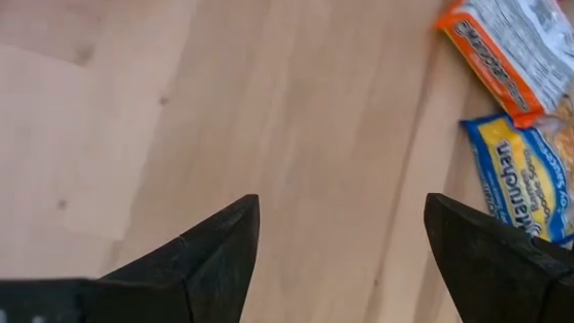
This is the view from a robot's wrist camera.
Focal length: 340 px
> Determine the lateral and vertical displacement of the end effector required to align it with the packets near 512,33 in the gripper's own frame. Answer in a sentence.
It's 15.4 centimetres right and 5.3 centimetres up in the gripper's frame.
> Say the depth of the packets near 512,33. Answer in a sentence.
I'd estimate 27.4 centimetres.
